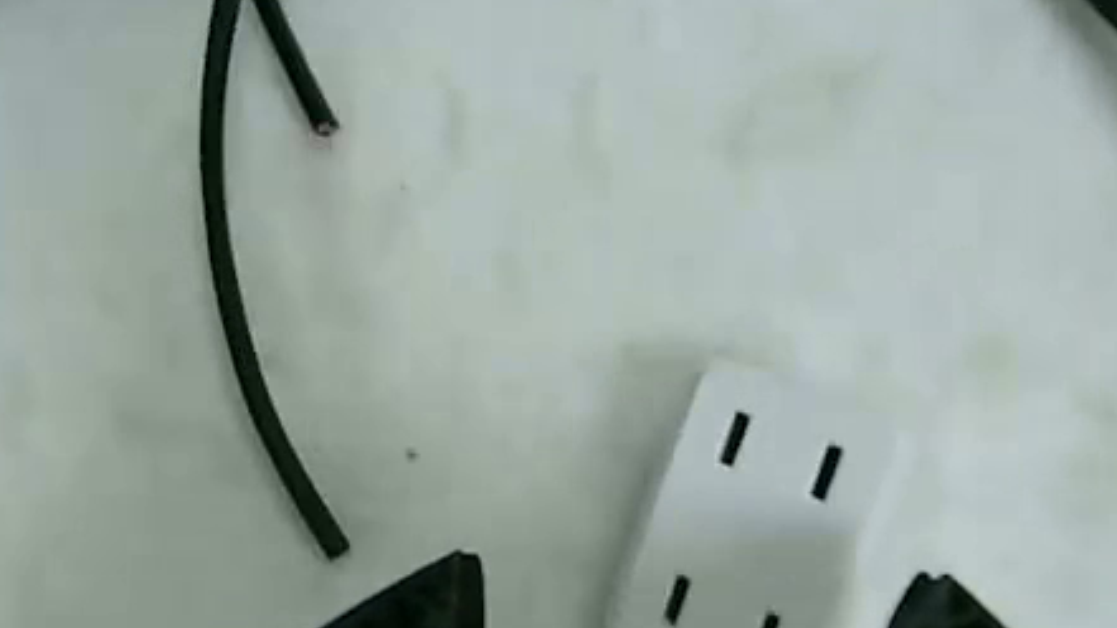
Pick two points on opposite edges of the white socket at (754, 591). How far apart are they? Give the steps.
Real size ≈ 2.6 cm
Endpoints: (637, 547), (838, 624)
Size in the image = √((838 - 637)² + (624 - 547)²) = 215 px
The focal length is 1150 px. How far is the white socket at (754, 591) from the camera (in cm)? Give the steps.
Distance from the camera = focal length × real size / size in the image = 1150 × 2.6 / 215 = 13.9 cm
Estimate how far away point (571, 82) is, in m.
0.18
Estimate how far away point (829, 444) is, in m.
0.14
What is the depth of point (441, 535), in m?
0.18
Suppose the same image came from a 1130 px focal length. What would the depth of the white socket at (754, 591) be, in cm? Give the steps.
Distance from the camera = focal length × real size / size in the image = 1130 × 2.6 / 215 = 13.7 cm
